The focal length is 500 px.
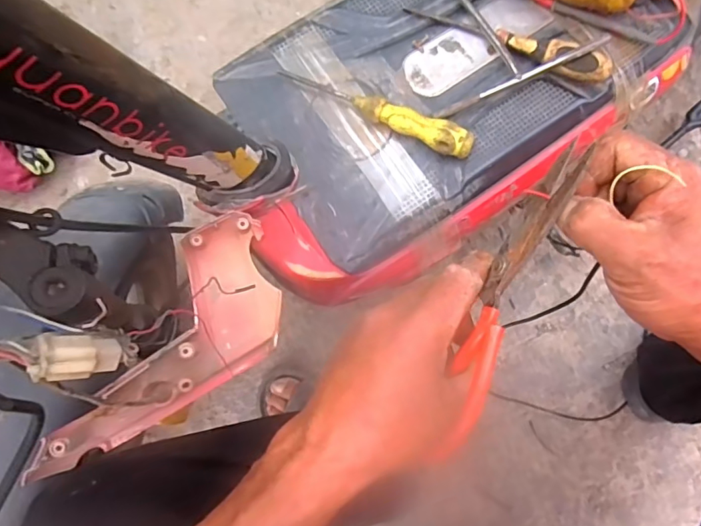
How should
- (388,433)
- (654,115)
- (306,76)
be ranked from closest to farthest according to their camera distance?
(388,433) → (306,76) → (654,115)

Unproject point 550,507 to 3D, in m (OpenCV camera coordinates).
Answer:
(0.306, 0.372, 0.727)

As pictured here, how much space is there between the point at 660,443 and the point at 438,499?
1.170ft

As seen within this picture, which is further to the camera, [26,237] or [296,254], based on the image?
[296,254]

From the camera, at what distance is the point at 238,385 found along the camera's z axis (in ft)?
2.747

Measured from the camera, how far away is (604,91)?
0.477 meters

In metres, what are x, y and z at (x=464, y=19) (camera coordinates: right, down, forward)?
(0.119, -0.253, 0.502)

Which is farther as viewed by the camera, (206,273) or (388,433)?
(206,273)

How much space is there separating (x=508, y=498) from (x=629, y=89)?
1.940 ft

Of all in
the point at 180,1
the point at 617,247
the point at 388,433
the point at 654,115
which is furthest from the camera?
the point at 180,1

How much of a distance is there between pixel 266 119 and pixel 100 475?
33.2 centimetres

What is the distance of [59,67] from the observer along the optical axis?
26.1cm

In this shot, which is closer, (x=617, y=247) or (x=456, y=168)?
(x=617, y=247)

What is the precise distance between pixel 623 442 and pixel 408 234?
0.537m

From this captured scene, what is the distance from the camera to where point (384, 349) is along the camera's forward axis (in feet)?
0.876

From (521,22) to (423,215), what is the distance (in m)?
0.230

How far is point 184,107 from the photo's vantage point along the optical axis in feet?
1.142

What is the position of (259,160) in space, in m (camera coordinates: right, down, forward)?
(-0.078, -0.091, 0.449)

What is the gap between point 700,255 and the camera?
0.719 feet

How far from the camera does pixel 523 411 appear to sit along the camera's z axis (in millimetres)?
750

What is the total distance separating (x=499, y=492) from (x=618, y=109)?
56.3 cm

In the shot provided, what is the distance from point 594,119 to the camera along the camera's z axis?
1.599ft

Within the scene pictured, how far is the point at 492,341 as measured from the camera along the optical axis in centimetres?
26.3
